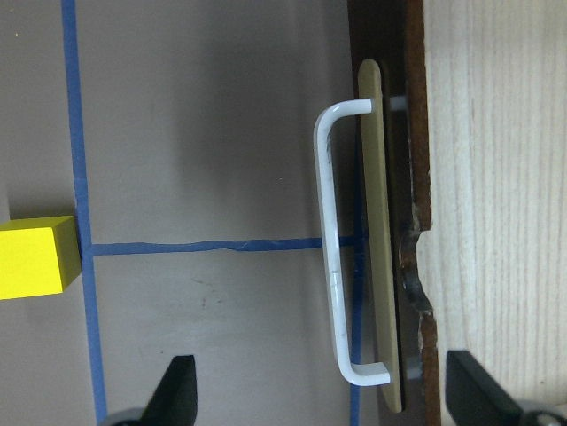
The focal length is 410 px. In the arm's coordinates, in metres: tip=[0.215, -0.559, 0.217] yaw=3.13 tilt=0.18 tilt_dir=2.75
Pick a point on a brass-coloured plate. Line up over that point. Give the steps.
Brass-coloured plate: at (368, 71)
Where the gripper would land: (259, 236)
Error right in the image ~ 0.055 m
Error up in the image ~ 0.126 m
Image right, in the arm's axes = (cos(yaw), sin(yaw)) = (cos(3.13), sin(3.13)) = (-1.000, 0.012)
Image up, in the arm's axes = (-sin(yaw), cos(yaw)) = (-0.012, -1.000)
Move = error right * image right + error up * image up = 0.055 * (-1.000, 0.012) + 0.126 * (-0.012, -1.000) = (-0.057, -0.125) m
Goal = tip + move = (0.215, -0.559) + (-0.057, -0.125) = (0.158, -0.684) m
Length of the move = sqrt((-0.057)**2 + (-0.125)**2) = 0.137 m
Lined up already (within 0.02 m)? 0.137 >= 0.02, so no
